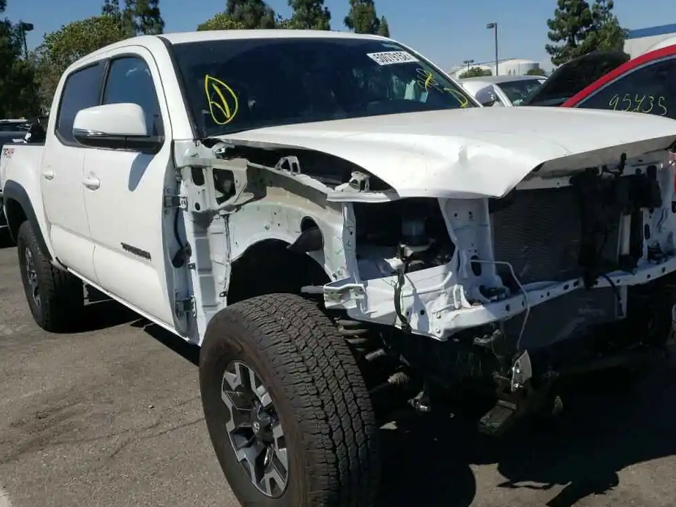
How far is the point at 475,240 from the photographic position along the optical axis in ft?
8.06

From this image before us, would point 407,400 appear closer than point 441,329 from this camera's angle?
No

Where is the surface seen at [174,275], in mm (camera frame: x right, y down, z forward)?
(-762, 103, 3624)

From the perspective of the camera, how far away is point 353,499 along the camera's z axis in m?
2.56

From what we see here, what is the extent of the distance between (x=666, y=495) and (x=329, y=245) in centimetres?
166

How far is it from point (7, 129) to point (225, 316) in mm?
20924

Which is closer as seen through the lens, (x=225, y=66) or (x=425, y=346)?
(x=425, y=346)

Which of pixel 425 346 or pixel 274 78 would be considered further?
pixel 274 78

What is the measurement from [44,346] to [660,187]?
4438 mm

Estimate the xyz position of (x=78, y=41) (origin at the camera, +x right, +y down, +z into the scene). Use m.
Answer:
(-11.39, -9.35, 34.19)

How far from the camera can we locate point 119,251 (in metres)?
4.23

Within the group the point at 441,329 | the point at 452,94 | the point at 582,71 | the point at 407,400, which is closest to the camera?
the point at 441,329

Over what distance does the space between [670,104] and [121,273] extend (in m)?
3.82

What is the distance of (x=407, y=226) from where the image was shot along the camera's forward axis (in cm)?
258

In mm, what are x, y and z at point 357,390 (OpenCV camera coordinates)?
(65, 457, 2564)

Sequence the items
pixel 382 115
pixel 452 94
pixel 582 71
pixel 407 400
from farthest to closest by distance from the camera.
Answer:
pixel 582 71
pixel 452 94
pixel 382 115
pixel 407 400

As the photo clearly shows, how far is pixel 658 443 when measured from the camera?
3.35m

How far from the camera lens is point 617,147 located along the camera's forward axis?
8.43ft

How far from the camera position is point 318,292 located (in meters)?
2.67

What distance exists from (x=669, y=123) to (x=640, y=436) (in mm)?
1433

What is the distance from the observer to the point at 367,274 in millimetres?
2615

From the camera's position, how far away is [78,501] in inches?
133

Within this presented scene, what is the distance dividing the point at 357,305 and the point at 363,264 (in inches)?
7.7
